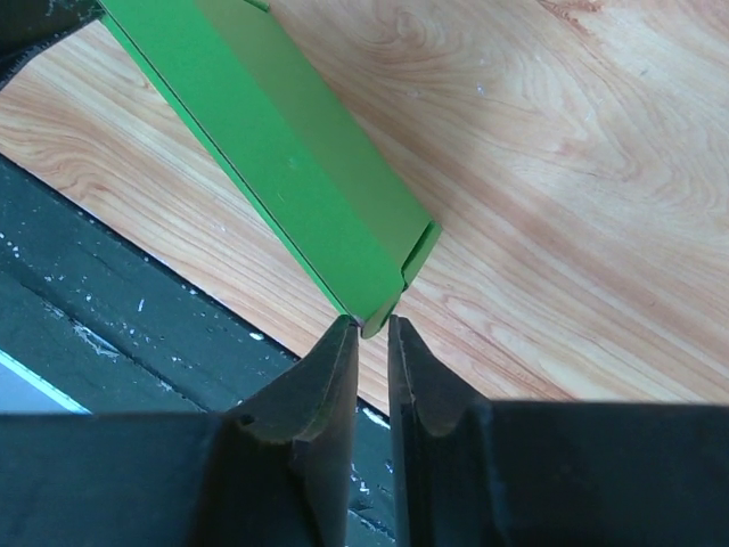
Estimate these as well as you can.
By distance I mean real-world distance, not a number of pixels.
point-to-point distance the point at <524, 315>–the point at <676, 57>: 0.120 m.
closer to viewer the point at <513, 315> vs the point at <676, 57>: The point at <676, 57>.
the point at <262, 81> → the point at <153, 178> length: 0.134 m.
